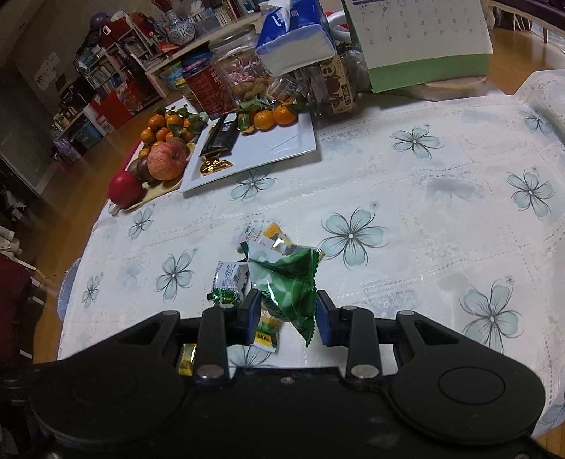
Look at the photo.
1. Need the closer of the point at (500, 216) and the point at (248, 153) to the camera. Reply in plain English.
Depth-wise, of the point at (500, 216) and the point at (248, 153), the nearer is the point at (500, 216).
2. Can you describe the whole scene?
A table covered with a white cloth printed with grey-blue flowers stands in a room with a wooden floor. Fruit, a white tray, jars, a blue and white package and a desk calendar sit along its far side, while a black gripper reaches in from the bottom toward several shiny wrapped items. Cluttered shelves are visible in the background at the upper left.
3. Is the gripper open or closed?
The gripper is partly open, with a gap between its fingers.
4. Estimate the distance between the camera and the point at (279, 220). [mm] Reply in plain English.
The picture puts the point at (279, 220) at a depth of 345 millimeters.
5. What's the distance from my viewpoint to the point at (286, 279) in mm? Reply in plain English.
From the lens, the point at (286, 279) is about 140 millimeters away.
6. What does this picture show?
A black gripper is over a table with a white flowered tablecloth, with small shiny wrapped items at its fingers and fruit, jars and a calendar toward the far side.
